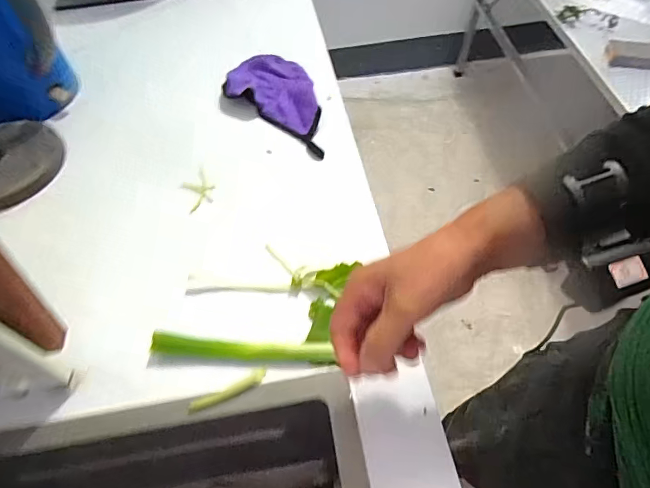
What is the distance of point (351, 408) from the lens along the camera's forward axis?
0.376 metres

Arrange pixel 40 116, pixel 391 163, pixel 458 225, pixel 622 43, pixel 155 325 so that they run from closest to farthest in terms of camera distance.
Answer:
pixel 458 225 → pixel 155 325 → pixel 40 116 → pixel 622 43 → pixel 391 163

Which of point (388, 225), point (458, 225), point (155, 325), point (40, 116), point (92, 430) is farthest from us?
point (388, 225)

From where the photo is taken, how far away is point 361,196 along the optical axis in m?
0.520

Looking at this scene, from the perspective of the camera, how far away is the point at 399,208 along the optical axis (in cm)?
151.4

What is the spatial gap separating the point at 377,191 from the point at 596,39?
75.2 centimetres

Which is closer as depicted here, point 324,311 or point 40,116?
point 324,311

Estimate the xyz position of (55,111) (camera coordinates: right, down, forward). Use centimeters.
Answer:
(-41.1, -20.2, 66.7)

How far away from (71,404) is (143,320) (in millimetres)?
136

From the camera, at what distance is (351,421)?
0.370 meters

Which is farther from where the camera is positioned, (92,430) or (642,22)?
(642,22)

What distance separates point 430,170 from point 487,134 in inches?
11.54

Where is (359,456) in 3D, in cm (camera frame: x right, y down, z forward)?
(2.9, 17.6, 35.7)

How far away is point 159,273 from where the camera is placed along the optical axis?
1.729ft

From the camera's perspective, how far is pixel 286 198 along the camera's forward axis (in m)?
0.554

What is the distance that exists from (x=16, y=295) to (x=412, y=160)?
4.926ft

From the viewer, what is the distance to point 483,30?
1.860 m

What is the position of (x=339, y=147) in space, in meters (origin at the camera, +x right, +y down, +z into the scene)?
(0.019, -0.124, 0.560)

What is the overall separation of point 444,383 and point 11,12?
3.823 ft

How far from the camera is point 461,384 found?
46.38 inches

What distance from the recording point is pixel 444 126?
1.751 m

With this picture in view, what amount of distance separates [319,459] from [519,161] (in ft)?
4.733

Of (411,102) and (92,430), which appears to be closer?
(92,430)
